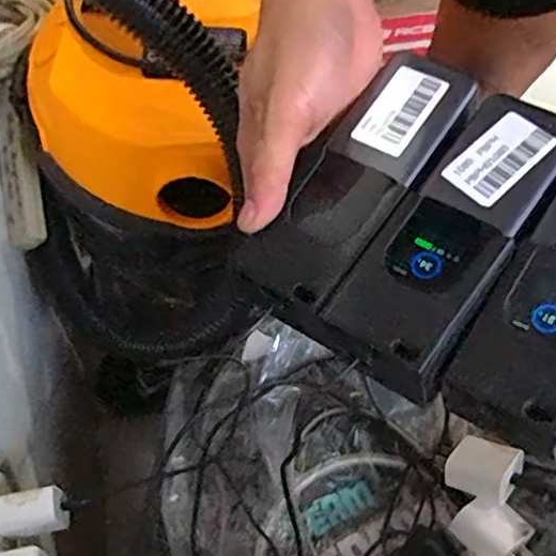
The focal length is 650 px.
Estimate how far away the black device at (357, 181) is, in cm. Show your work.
Edge pixels: (442, 66), (266, 295)
Real size ~ 14.9 cm
Size in the image = sqrt((442 - 266)**2 + (295 - 66)**2) = 289 px
Depth = focal length * real size / size in the image = 650 * 14.9 / 289 = 33.5 cm
